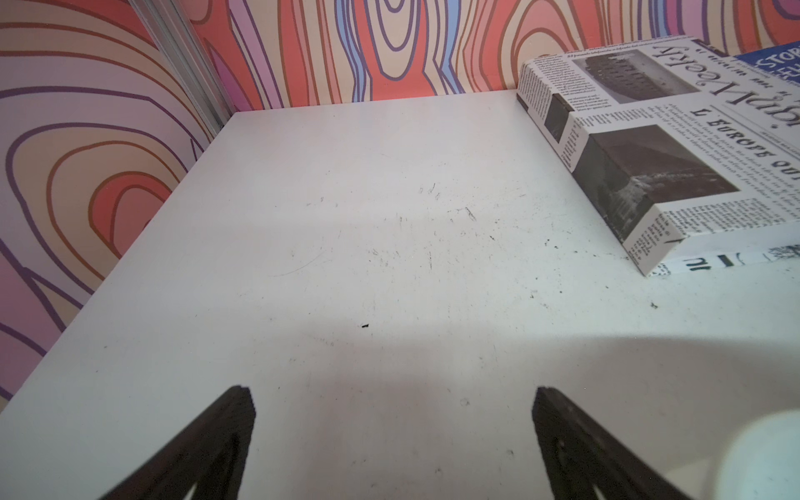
Sideways distance, fingertips to the storage box at pixel (671, 127)? Reply in plain English.
Just about 21.0cm right.
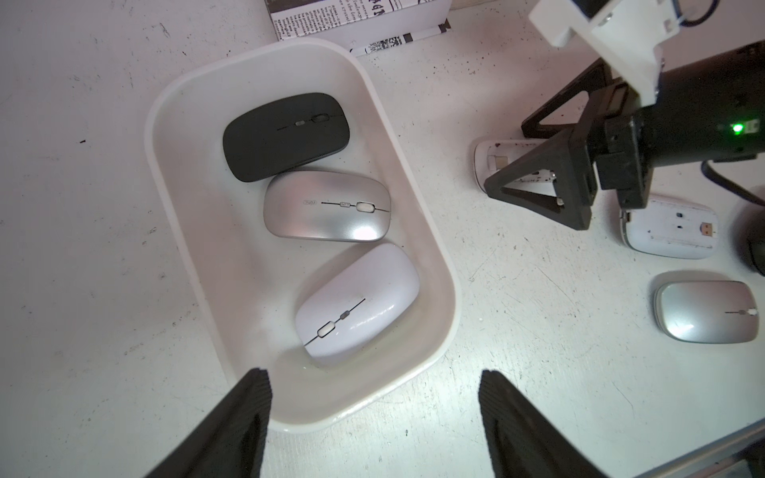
Sideways distance, fingertips to the silver mouse at pixel (320, 204)? Reply in plain English.
Just about 5.4cm left.
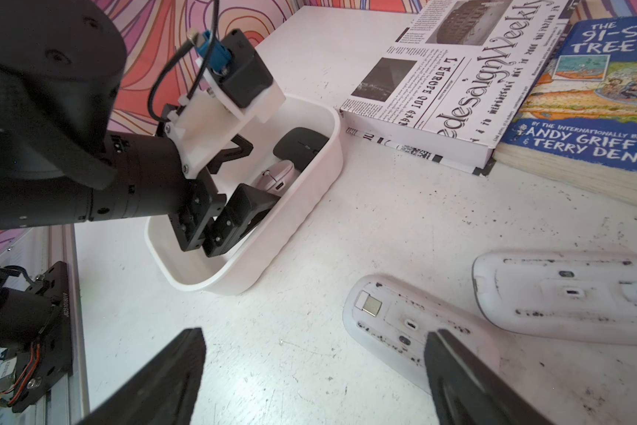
Sideways distance, fingertips to the white rounded-rectangular plastic storage box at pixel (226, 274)? Reply in plain English.
Just about 8.8cm left.
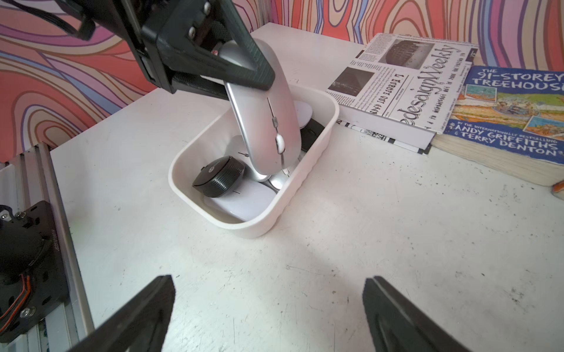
Sideways distance, fingertips to the silver mouse at pixel (265, 110)? Reply in plain English.
Just about 0.8cm left.
